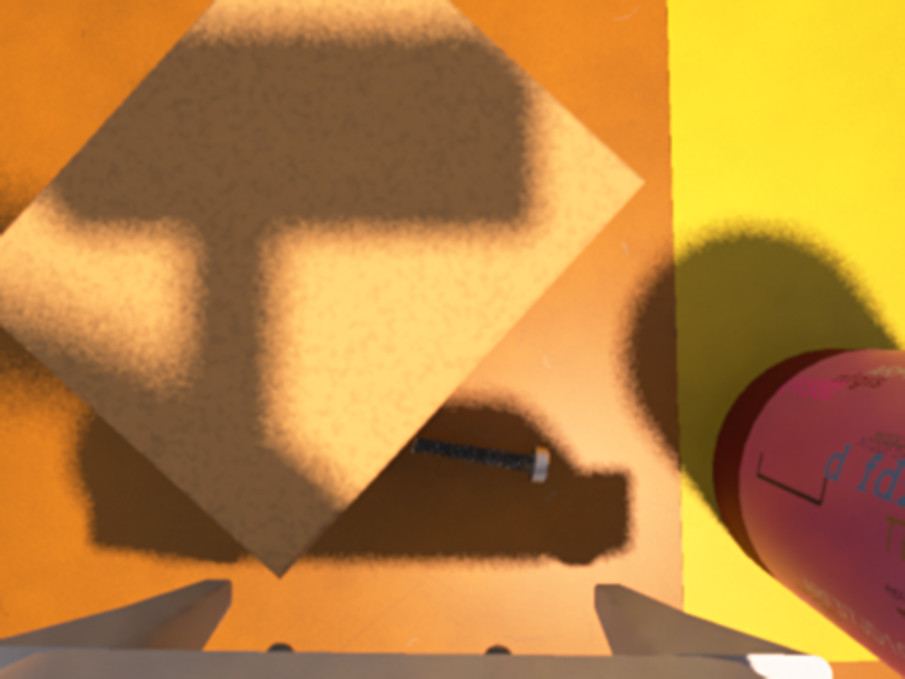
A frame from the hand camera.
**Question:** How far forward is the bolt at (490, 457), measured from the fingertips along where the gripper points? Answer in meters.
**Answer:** 0.009 m in the pointing direction.

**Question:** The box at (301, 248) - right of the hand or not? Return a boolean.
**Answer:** false

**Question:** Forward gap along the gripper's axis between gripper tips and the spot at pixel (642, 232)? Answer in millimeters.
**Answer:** 16 mm or so.

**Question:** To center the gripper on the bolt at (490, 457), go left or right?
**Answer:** Right, no doubt.

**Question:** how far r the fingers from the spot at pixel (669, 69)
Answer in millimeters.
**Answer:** Looks like 152 mm.

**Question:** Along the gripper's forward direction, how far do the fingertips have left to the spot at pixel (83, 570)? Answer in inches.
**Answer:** About 0.6 in, forward only.

